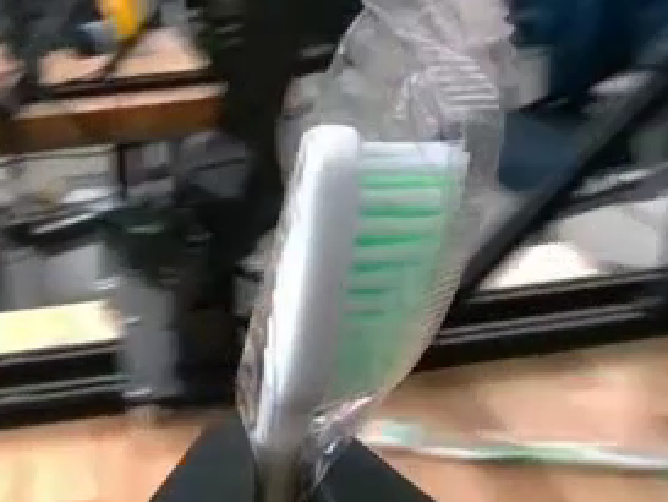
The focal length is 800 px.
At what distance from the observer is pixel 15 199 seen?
2.756 meters

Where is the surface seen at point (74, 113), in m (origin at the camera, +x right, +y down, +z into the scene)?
(-0.475, -0.253, 1.420)

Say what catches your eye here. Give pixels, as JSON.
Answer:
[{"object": "clear wrapper", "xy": [346, 246]}]

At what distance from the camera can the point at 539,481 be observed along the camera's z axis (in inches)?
18.69

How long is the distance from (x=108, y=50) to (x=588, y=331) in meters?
1.151

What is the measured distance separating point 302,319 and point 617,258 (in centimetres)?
64.0

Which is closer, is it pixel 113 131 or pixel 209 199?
pixel 209 199

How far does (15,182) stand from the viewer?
2.860 meters

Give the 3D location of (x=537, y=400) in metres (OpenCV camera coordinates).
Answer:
(0.132, 0.100, 0.552)

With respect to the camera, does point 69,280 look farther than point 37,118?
Yes

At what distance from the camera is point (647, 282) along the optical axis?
651mm

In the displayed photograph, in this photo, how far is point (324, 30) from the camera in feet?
1.448

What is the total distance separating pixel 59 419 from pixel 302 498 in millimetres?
482

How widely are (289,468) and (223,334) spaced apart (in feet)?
1.486

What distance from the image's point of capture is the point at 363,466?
87mm

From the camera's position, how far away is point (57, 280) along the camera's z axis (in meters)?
2.300

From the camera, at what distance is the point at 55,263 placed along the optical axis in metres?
2.431

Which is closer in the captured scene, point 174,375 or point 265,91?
point 265,91
